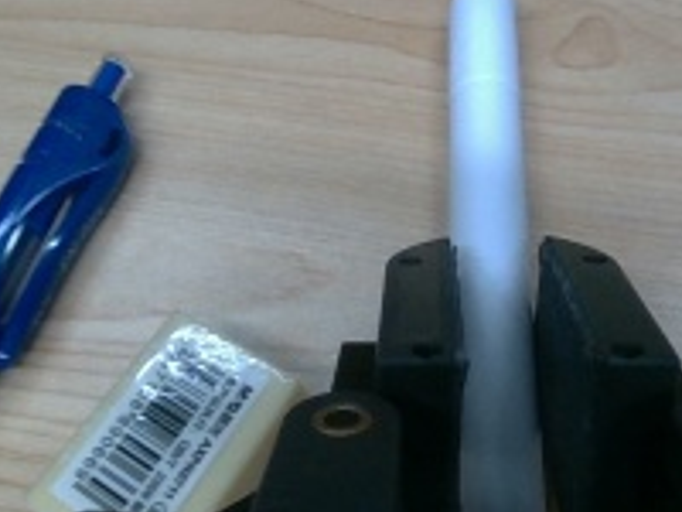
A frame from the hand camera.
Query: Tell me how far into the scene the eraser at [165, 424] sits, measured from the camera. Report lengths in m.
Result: 0.100 meters
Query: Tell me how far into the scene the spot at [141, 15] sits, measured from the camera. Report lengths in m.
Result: 0.159 meters
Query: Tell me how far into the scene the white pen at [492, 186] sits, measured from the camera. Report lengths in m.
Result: 0.101 meters
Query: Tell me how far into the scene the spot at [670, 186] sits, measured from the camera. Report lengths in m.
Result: 0.122 meters
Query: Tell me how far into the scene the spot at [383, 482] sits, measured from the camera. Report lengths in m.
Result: 0.063 meters
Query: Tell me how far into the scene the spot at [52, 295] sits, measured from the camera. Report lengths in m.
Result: 0.125 meters
